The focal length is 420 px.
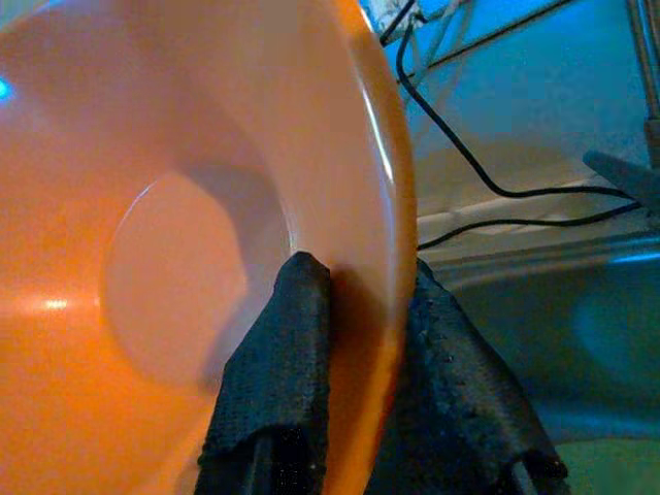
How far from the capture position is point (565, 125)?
38.1cm

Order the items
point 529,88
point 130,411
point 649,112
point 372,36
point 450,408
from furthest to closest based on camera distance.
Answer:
point 529,88 → point 649,112 → point 130,411 → point 372,36 → point 450,408

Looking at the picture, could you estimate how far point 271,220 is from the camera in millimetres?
133

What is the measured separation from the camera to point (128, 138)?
0.537ft

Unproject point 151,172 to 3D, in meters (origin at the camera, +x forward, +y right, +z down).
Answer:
(0.168, -0.073, -0.028)

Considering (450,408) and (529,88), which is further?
(529,88)

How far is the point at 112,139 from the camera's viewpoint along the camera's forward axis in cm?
16.5

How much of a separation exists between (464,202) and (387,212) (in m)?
0.427

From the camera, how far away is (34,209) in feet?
0.563

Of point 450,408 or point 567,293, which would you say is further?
point 567,293

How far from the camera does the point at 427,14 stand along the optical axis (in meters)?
0.386

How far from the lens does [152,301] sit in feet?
0.525

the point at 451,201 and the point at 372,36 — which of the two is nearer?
the point at 372,36

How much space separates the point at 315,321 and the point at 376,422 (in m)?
0.020

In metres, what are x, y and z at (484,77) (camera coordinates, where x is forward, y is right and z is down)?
(0.400, 0.151, -0.160)

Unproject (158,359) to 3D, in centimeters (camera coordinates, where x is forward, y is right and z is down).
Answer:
(15.5, -6.4, 4.4)

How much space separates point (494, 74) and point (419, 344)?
1.313 feet

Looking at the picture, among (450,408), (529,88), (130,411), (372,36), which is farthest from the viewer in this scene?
(529,88)

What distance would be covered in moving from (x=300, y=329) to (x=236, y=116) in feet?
0.294

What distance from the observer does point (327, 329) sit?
0.070m

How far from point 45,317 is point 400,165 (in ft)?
0.549

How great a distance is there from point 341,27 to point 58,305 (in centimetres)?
16.3

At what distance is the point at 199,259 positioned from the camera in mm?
150
